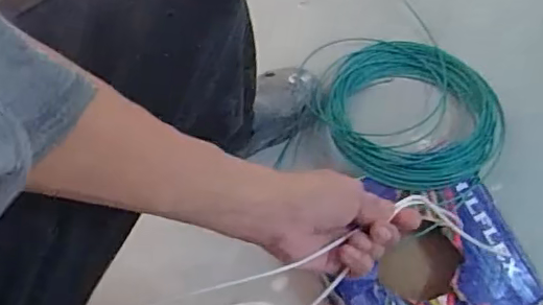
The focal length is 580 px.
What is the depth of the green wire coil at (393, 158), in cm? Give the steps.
Edges: (316, 114), (503, 114)
True size ≈ 30.0 cm
Size in pixels = 503 - 316 = 187 px
Depth = focal length × true size / size in pixels = 580 × 30.0 / 187 = 93.0 cm
